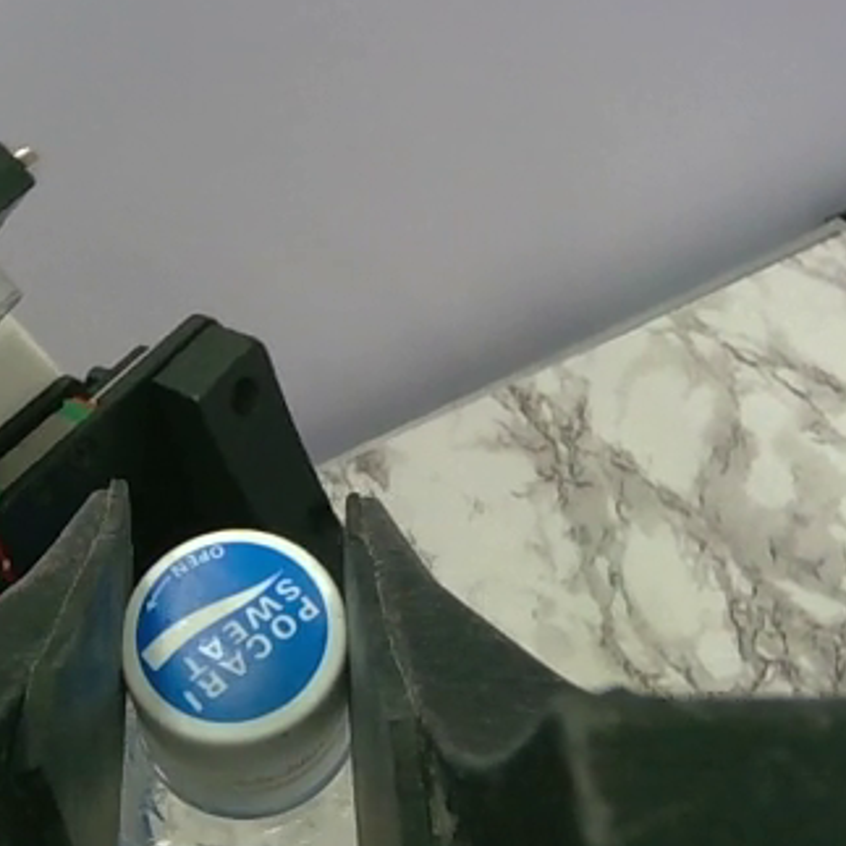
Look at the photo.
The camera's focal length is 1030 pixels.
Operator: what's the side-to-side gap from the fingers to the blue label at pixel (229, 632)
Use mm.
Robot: left: 2 millimeters
